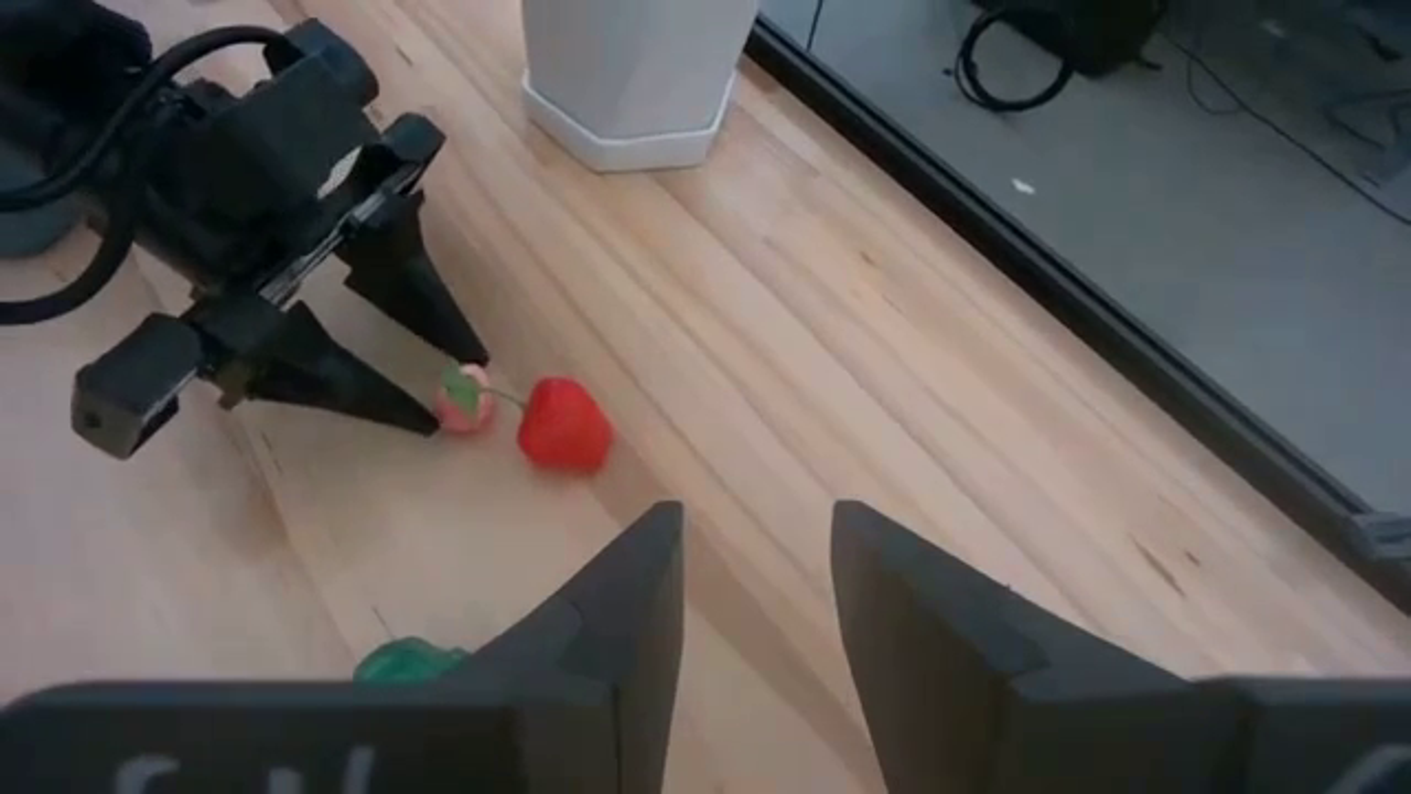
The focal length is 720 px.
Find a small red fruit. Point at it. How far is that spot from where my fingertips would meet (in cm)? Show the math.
Where the fingertips would meet: at (769, 523), depth ≈ 10.9 cm
Small red fruit: at (565, 431), depth ≈ 30.1 cm
Forward = object depth - fingertip depth = 30.1 - 10.9 = 19.2 cm
Right of the fingertips ≈ -6.7 cm
Down from the fingertips ≈ -0.6 cm
Distance = √(forward² + right² + down²) = √(19.2² + (-6.7)² + (-0.6)²) = 20.3 cm
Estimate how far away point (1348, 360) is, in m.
1.60
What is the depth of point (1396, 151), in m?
2.05
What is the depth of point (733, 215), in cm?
41.9
